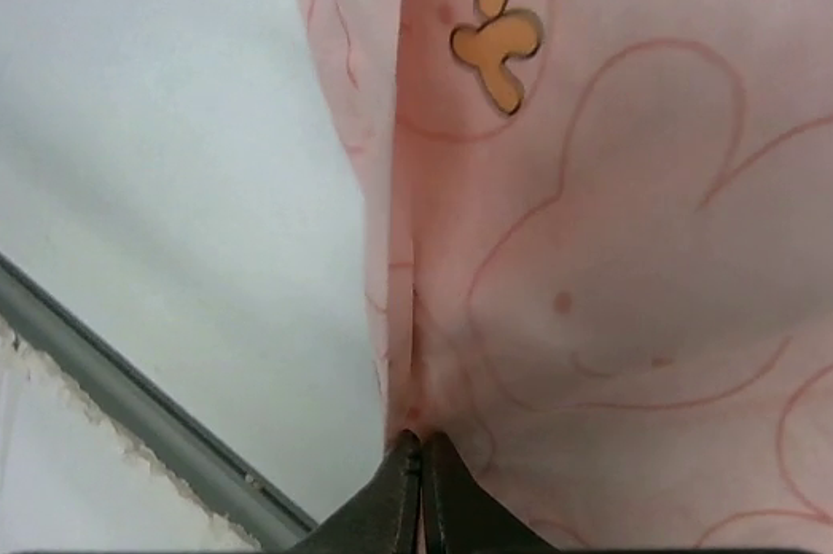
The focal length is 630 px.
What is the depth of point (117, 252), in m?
0.189
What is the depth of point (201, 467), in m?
0.185
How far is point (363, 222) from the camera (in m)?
0.146
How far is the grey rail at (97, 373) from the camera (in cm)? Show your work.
Real span ≈ 1.6 cm
Endpoints: (83, 390), (116, 351)
Apparent span = √((116 - 83)² + (390 - 351)²) = 51 px
Depth = focal length × real span / apparent span = 630 × 1.6 / 51 = 19.8 cm
